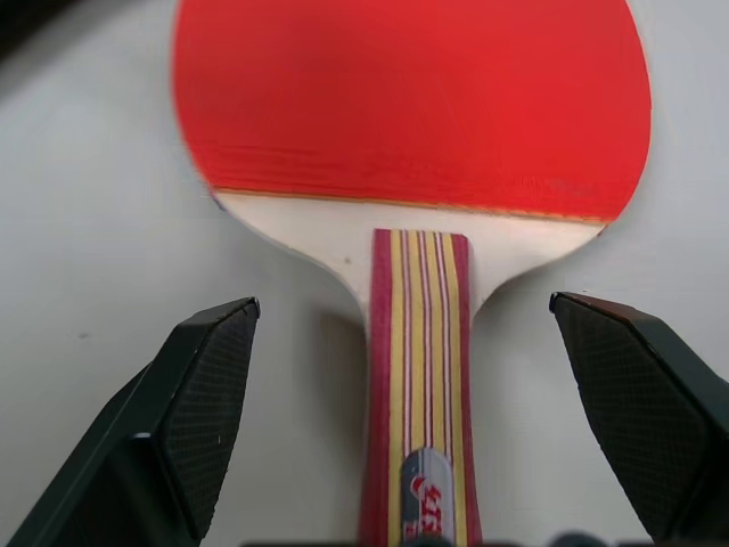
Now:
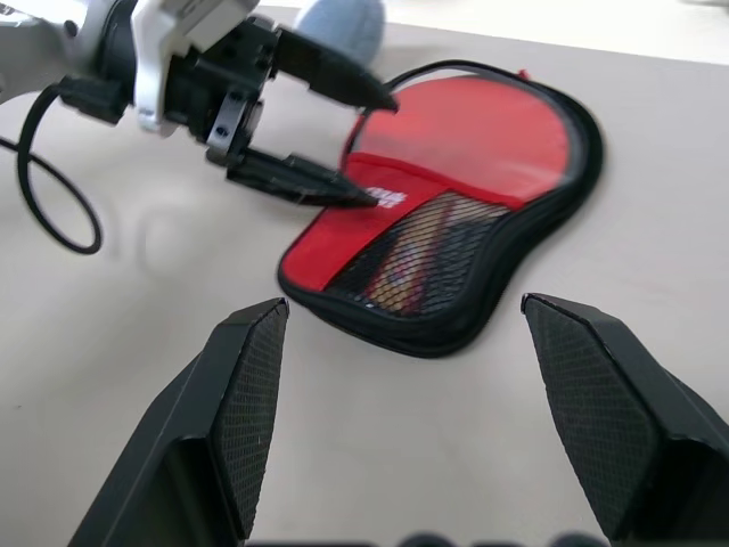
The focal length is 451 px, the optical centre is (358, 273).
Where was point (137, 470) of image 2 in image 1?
on the gripper
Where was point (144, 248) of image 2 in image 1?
out of view
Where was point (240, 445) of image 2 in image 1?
on the gripper
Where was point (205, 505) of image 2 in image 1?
on the gripper
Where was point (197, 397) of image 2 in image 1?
on the gripper
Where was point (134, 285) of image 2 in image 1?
out of view
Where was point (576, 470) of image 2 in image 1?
on the gripper
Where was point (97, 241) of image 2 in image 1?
out of view
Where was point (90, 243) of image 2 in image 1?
out of view
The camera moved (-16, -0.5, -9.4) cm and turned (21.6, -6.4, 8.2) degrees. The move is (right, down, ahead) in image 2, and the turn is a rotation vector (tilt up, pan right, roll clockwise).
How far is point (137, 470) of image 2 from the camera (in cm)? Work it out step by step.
Match in image 1: it moves with the camera, so can't triangulate
Depth by eye ≈ 5.7 cm
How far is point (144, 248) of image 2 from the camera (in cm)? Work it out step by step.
Match in image 1: out of view, so can't triangulate
Depth by eye ≈ 28.2 cm
